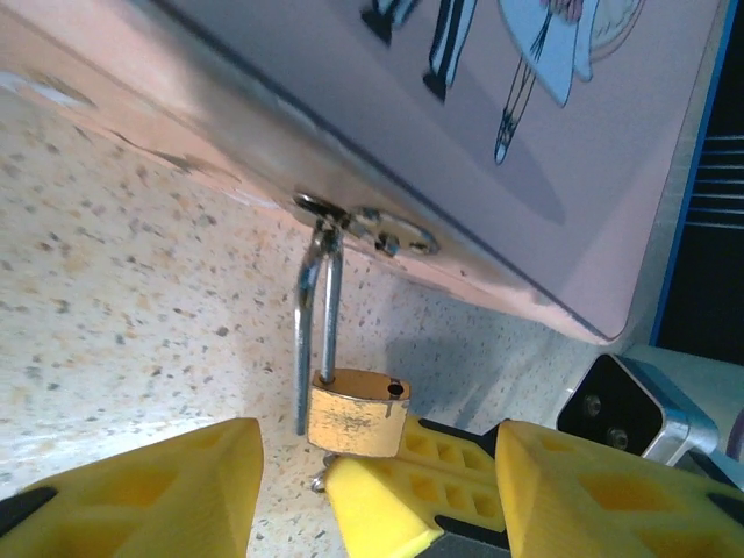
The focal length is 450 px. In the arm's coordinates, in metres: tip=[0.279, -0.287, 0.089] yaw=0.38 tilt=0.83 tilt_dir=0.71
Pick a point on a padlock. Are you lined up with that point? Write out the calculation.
Padlock: pixel (355, 417)
Spot straight below the gripper: (207, 346)
Offset right in the picture ≈ 0.022 m
Offset up in the picture ≈ -0.015 m
Picture right, in the arm's axes = (cos(yaw), sin(yaw)) = (cos(0.38), sin(0.38)) = (0.929, 0.371)
Picture up, in the arm's axes = (-sin(yaw), cos(yaw)) = (-0.371, 0.929)
Move = offset right · picture right + offset up · picture up = 0.022 · (0.929, 0.371) + (-0.015) · (-0.371, 0.929) = (0.026, -0.006) m
New position = tip + move = (0.279, -0.287) + (0.026, -0.006) = (0.305, -0.293) m
Length of the move = √(0.026² + (-0.006)²) = 0.027 m
Lined up (within 0.02 m)? 0.027 ≥ 0.02, so no
